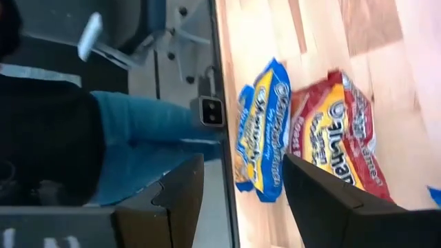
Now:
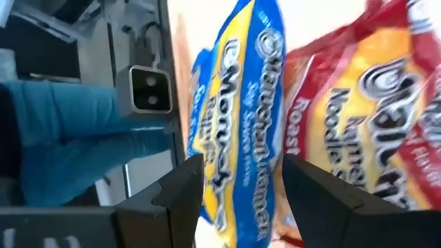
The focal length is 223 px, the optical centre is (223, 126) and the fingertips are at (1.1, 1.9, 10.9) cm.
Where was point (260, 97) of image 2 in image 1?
[275, 117]
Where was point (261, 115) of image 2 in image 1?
[276, 125]
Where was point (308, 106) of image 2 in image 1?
[303, 121]
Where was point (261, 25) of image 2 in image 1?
[277, 81]
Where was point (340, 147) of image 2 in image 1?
[316, 141]
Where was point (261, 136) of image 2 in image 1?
[275, 136]
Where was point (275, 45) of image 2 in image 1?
[285, 90]
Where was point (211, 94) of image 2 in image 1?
[251, 114]
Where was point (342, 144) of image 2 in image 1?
[317, 139]
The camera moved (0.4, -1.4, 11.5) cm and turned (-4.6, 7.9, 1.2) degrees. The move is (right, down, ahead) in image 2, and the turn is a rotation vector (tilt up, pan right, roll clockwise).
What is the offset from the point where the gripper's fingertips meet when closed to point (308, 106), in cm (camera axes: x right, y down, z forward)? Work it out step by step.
In image 1: (303, 121)
Lens distortion: small
Corrected for the turn = (303, 121) rotated by (4.6, -7.9, -1.2) degrees = (270, 102)
Parallax in x = 270 - 308 = -38 px
Pixels from centre = 270 - 223 = 47 px
Depth = (focal length · move right - pixels from centre · move ahead) / parallax = (223 · 0.4 - 47 · 11.5) / (-38) = (89.2 - 540.5) / (-38) = -451.3 / (-38) = 11.9 cm
Right of the camera = (x - centre x) · depth / focal length = (308 - 223) · 11.9 / 223 = 4.5 cm
Down from the camera = (y - centre y) · depth / focal length = (106 - 126) · 11.9 / 223 = -1.1 cm
From the fingertips = (right, down, depth) - fingertips = (4.5, -1.1, 11.9) - (1.1, 1.9, 10.9) = (3.4, -3.0, 1.0) cm
Between the fingers? no
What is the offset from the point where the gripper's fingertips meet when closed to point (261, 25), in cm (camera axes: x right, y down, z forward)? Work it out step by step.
In image 1: (277, 81)
Lens distortion: small
Corrected for the turn = (277, 81) rotated by (4.6, -7.9, -1.2) degrees = (245, 62)
Parallax in y = 62 - 25 = 37 px
Pixels from centre = 62 - 126 = -64 px
Depth = (focal length · move down - pixels from centre · move ahead) / parallax = (223 · (-1.4) - (-64) · 11.5) / 37 = (-312.2 - (-736)) / 37 = 423.8 / 37 = 11.5 cm
Right of the camera = (x - centre x) · depth / focal length = (261 - 223) · 11.5 / 223 = 2.0 cm
Down from the camera = (y - centre y) · depth / focal length = (25 - 126) · 11.5 / 223 = -5.2 cm
From the fingertips = (right, down, depth) - fingertips = (2.0, -5.2, 11.5) - (1.1, 1.9, 10.9) = (0.9, -7.1, 0.6) cm
Between the fingers? no
